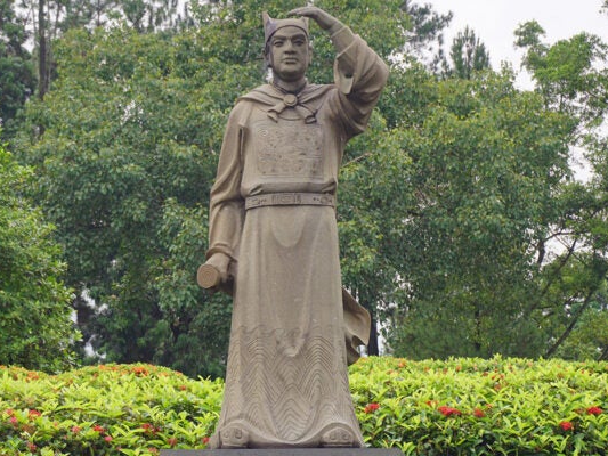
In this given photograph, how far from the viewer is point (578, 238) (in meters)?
21.8

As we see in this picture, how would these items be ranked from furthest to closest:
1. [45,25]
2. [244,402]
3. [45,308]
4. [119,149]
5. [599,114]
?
[45,25] → [599,114] → [119,149] → [45,308] → [244,402]

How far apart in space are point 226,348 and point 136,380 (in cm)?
849

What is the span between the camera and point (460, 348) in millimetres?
15816

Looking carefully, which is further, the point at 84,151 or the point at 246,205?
the point at 84,151

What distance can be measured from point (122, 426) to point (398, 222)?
35.4 feet

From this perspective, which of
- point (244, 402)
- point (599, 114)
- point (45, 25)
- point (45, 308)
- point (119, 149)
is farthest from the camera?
point (45, 25)

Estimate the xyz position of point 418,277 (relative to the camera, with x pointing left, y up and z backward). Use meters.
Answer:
(-2.03, -0.88, -18.22)

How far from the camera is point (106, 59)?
20.3 meters

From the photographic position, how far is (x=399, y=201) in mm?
17399

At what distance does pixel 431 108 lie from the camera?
18.4m

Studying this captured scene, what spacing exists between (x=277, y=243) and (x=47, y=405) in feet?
9.61

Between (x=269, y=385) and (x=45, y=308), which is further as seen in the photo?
(x=45, y=308)

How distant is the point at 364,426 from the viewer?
7.39m

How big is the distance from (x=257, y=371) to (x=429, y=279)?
13144 millimetres

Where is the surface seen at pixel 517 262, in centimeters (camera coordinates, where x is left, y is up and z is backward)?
(-394, -64, -1895)

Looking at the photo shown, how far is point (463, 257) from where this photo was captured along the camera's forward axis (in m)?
18.2

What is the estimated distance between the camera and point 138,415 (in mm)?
7367

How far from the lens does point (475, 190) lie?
58.2 feet

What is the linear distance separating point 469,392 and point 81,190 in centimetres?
1020

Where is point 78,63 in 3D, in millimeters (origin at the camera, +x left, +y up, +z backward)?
(4667, 3406, -21093)

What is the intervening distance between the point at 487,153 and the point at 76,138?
275 inches

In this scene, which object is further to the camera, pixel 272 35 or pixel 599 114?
pixel 599 114
